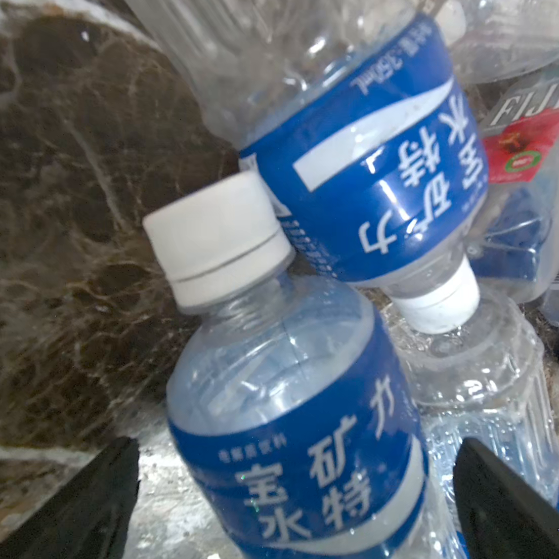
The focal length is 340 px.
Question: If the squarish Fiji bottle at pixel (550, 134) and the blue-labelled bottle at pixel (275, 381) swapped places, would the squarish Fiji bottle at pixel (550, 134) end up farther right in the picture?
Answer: no

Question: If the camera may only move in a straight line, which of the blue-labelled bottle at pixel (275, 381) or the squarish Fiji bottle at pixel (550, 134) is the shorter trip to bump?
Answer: the blue-labelled bottle

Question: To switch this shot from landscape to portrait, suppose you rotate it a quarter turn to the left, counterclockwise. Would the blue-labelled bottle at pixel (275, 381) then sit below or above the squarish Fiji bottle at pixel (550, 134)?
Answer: below

